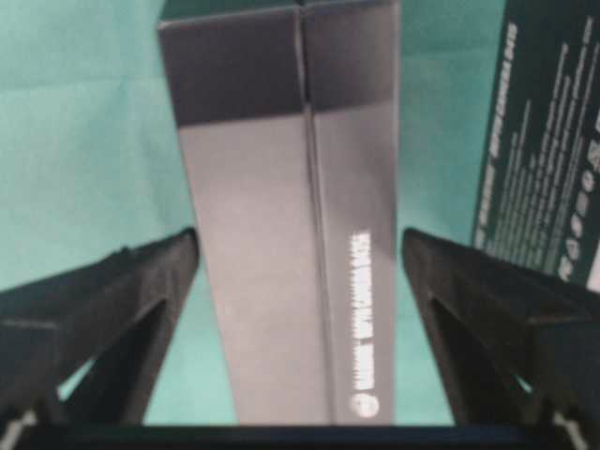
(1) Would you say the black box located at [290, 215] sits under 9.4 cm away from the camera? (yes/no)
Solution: no
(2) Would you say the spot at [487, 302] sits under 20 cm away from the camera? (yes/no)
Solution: yes
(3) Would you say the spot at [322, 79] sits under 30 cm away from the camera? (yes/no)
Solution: yes
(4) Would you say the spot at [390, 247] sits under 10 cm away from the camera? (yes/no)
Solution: no
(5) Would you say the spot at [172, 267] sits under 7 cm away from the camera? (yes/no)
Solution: no
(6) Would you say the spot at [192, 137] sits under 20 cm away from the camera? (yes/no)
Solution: yes
